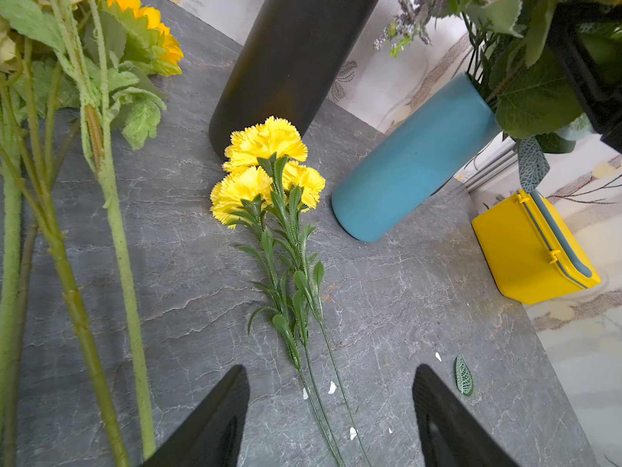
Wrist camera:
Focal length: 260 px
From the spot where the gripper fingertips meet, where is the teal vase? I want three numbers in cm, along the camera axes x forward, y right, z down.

17.1, 11.1, -13.7

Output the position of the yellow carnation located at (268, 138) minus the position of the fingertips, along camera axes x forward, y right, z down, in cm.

12.8, -5.1, -12.4

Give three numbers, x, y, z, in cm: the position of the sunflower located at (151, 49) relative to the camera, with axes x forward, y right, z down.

25.9, -17.5, -16.9

